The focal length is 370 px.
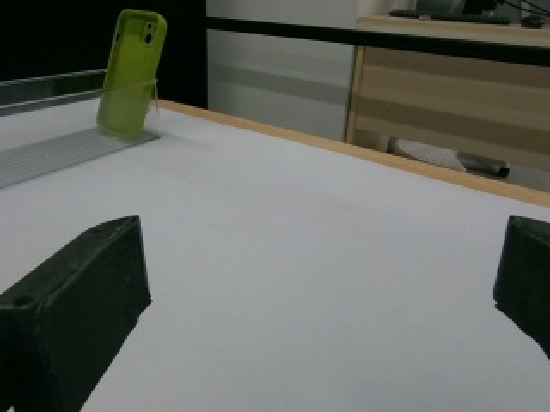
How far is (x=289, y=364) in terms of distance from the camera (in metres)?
0.192

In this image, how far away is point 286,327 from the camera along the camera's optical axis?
0.703 ft

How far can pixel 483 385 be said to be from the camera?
184 mm

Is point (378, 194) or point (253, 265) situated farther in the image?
point (378, 194)

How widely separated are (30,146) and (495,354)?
1.353 ft

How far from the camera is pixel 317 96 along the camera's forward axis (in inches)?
61.89

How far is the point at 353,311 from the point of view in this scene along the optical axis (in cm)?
22.7

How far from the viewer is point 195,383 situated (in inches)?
7.14

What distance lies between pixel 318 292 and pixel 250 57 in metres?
1.624

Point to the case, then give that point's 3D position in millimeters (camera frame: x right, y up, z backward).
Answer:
[131, 72], at (-177, 165, -466)

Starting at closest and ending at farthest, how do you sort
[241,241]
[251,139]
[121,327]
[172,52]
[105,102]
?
[121,327] → [241,241] → [105,102] → [251,139] → [172,52]

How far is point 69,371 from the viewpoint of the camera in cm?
6.6

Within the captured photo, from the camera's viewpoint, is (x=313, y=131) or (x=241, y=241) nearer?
(x=241, y=241)

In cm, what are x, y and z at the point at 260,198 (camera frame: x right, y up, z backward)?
(-1.3, 0.7, -35.2)

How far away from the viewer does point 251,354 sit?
0.647ft

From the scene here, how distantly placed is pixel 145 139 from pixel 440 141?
1234 millimetres

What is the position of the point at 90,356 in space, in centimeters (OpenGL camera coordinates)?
(-3.5, -2.9, -7.2)

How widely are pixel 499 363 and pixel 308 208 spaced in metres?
0.187
